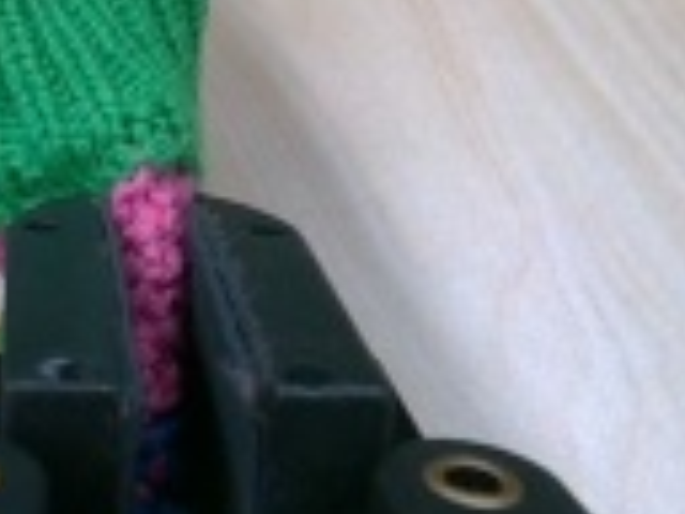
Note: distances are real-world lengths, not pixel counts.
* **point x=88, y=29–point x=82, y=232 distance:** 41 millimeters
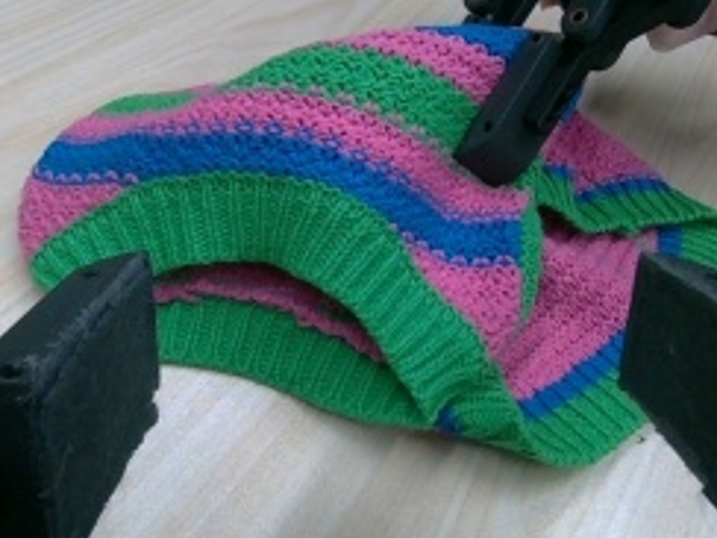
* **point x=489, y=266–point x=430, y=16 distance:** 185 millimeters
